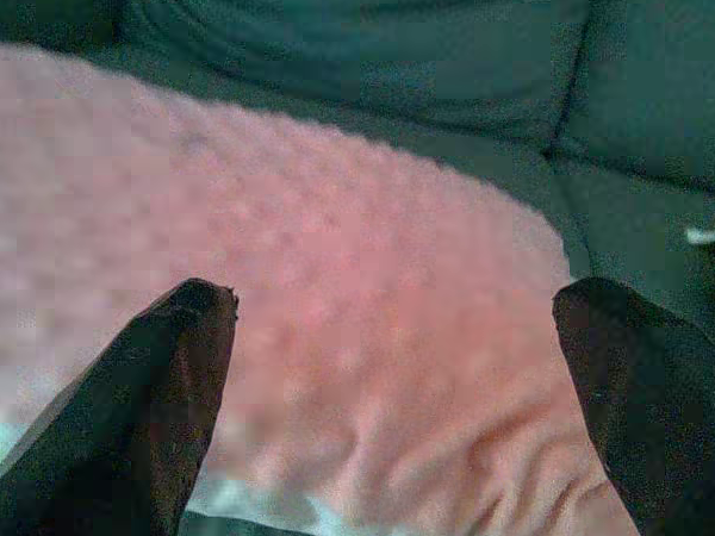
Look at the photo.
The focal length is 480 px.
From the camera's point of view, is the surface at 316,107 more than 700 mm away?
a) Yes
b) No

b

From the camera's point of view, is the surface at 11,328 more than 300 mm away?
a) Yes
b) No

b

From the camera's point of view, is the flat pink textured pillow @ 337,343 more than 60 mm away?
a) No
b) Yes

b

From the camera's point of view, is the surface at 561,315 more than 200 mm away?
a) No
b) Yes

a

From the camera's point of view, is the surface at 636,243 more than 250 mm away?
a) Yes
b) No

a

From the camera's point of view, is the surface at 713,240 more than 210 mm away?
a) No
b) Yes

b

